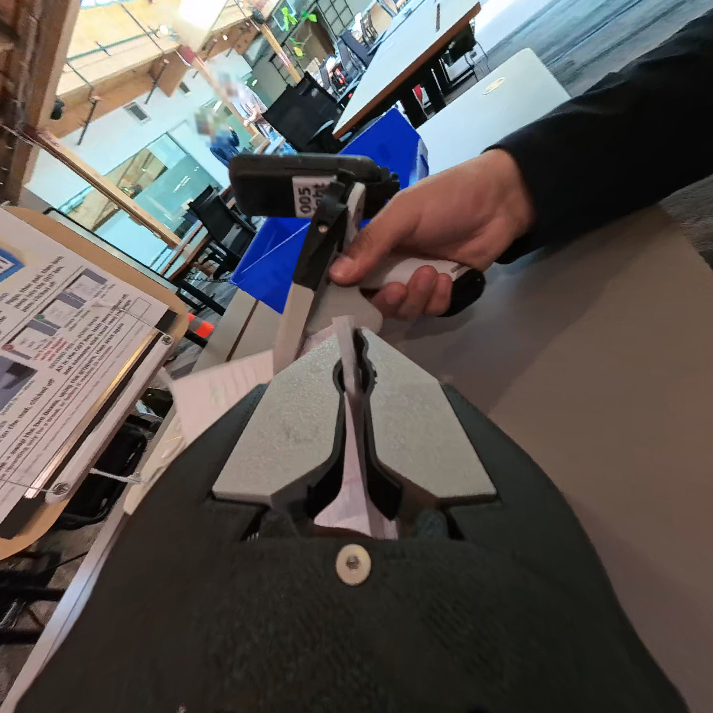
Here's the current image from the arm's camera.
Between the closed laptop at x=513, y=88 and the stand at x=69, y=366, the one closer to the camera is the stand.
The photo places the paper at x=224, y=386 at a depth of 18.6 cm.
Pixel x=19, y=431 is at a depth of 30.7 cm.
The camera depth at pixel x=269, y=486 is 6.6 cm.
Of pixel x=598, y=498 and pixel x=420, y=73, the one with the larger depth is pixel x=420, y=73.
